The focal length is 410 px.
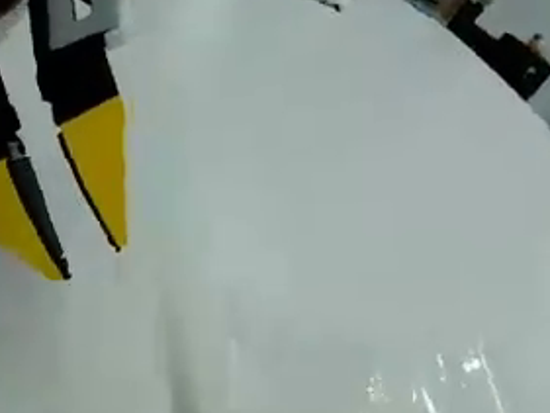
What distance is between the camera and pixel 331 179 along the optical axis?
1.077ft

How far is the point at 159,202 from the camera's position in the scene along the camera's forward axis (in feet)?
0.803

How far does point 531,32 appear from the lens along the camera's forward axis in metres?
1.944

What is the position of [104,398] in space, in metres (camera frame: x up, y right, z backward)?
(-0.076, -0.077, -0.153)

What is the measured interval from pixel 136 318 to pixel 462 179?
0.391 meters

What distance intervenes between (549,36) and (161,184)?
8.254 feet

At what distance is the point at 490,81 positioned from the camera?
1023 millimetres

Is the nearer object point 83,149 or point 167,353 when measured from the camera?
point 83,149

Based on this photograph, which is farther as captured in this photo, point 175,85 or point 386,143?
point 386,143

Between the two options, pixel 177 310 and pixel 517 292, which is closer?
pixel 177 310

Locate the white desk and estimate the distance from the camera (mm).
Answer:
(312,147), 352 mm

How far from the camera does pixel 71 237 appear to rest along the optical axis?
20.5cm

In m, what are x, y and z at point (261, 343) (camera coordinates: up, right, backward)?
(-0.068, -0.008, -0.200)

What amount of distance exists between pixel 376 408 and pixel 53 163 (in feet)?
0.796

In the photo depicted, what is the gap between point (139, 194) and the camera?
0.244 m

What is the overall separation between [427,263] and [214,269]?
168mm

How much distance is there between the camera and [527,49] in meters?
1.932

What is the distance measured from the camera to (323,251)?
0.265 metres
